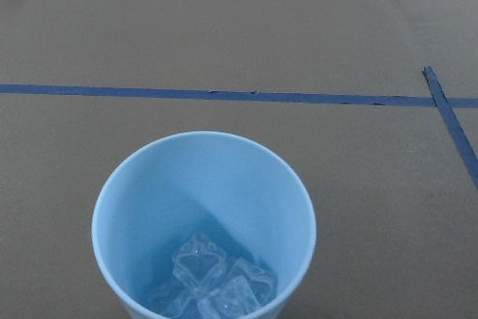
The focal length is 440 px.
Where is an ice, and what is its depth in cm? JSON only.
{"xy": [230, 301], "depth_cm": 17.9}
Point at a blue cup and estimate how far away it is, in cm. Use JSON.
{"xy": [217, 184], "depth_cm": 19.3}
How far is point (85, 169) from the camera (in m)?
0.276
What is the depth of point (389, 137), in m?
0.294
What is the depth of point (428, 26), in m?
0.387
